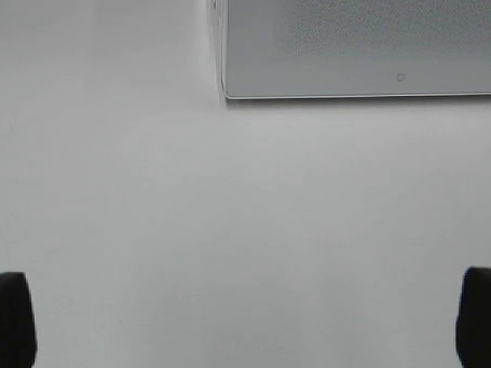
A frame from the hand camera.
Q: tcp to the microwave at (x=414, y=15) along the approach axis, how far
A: In the pointing direction, the distance still to close between the jaws and the microwave at (x=414, y=15) is 0.380 m.
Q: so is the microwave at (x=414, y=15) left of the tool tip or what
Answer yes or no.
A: No.
